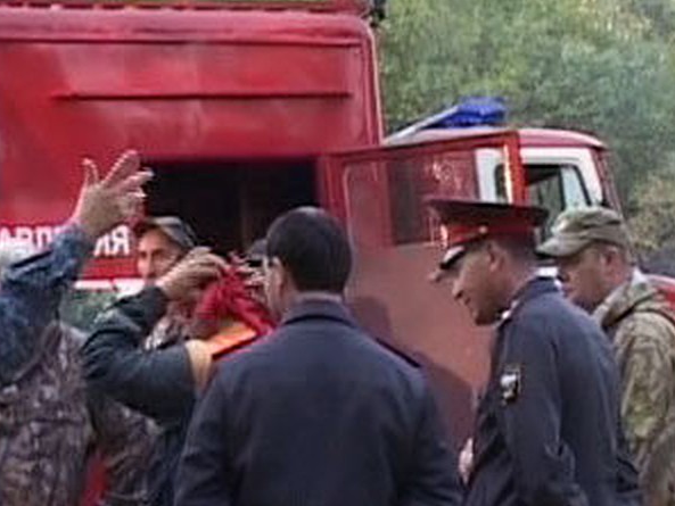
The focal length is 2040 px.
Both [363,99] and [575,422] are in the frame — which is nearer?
[575,422]

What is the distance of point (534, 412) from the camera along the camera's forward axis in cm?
505

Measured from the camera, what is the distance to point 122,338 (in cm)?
544

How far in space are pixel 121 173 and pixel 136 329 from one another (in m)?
1.04

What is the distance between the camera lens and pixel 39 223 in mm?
7806

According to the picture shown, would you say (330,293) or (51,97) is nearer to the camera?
(330,293)

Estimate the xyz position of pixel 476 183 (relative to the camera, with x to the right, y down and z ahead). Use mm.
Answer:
(544, -272, 8074)

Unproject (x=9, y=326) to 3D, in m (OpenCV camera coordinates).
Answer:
(-0.70, 0.16, 4.34)

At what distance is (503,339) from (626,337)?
3.98ft

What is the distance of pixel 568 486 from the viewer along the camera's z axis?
5016 mm

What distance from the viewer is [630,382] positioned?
6.27 m

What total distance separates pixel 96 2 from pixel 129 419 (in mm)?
2742

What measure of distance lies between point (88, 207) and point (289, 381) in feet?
2.06

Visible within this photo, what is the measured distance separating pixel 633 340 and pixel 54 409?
1811 millimetres

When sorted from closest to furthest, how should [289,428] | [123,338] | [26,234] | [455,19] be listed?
[289,428] → [123,338] → [26,234] → [455,19]

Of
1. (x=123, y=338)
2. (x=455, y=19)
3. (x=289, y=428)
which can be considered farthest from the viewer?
(x=455, y=19)

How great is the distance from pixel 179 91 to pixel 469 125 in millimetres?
1488

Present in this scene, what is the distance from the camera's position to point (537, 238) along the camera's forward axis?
570cm

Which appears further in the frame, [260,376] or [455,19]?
[455,19]

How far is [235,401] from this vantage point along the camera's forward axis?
4678 millimetres

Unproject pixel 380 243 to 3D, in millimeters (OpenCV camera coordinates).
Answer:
(177, -37, 8411)

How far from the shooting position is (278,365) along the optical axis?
467 centimetres

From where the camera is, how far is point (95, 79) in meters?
8.09
